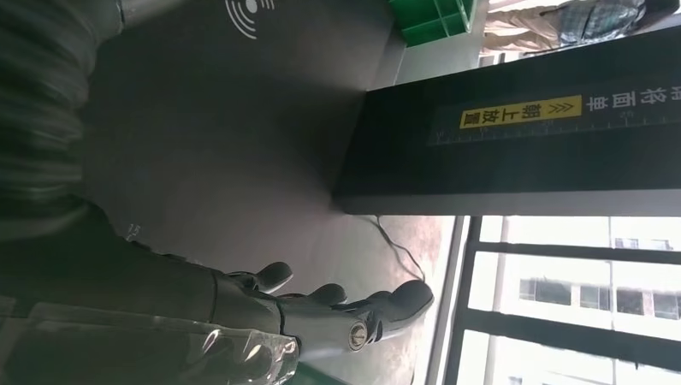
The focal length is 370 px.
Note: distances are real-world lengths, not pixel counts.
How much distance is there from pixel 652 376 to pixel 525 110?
2.693 meters

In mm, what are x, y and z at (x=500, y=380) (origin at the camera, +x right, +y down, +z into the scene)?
(1049, 1236, 2398)

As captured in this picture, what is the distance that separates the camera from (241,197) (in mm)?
266

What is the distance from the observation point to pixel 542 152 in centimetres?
26.5

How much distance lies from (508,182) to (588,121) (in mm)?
68

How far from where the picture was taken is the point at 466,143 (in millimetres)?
303

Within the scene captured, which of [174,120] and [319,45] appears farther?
[319,45]

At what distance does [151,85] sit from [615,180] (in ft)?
0.942

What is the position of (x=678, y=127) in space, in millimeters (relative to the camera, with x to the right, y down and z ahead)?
(208, -40, 230)

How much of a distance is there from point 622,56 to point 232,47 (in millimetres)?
286

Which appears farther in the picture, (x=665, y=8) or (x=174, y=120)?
(x=665, y=8)

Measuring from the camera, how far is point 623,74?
0.880 ft

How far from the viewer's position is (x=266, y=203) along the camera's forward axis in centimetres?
28.6

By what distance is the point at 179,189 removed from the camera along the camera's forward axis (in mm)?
225

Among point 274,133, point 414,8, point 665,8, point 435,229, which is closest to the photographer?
point 274,133

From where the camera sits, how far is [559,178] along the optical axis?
0.817ft

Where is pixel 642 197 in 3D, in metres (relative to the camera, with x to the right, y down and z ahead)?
(0.183, 0.003, 0.224)

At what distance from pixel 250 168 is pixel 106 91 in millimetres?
105

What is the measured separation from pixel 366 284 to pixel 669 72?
340 millimetres

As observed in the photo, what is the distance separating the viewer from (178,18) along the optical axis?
227mm

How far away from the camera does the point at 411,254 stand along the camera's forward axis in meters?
0.571

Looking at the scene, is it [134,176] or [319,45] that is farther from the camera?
[319,45]

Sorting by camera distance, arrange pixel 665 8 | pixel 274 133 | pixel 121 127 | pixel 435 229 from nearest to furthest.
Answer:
pixel 121 127, pixel 274 133, pixel 435 229, pixel 665 8
